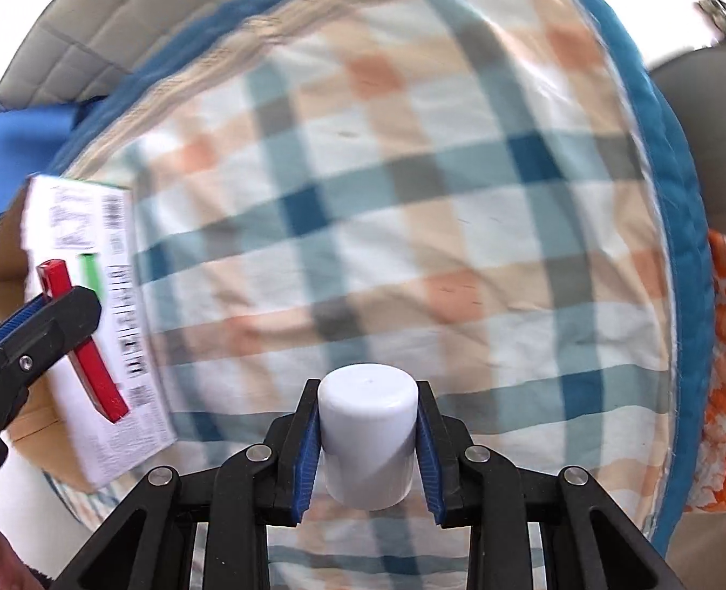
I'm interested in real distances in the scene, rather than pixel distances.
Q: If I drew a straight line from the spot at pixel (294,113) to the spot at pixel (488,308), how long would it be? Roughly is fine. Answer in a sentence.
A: I'd say 18 centimetres.
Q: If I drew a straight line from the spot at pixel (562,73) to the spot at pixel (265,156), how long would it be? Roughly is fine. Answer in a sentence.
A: I'd say 21 centimetres.
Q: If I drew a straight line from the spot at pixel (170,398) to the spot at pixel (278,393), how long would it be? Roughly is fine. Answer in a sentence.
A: I'd say 13 centimetres.
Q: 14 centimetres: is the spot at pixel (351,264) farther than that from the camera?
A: Yes.
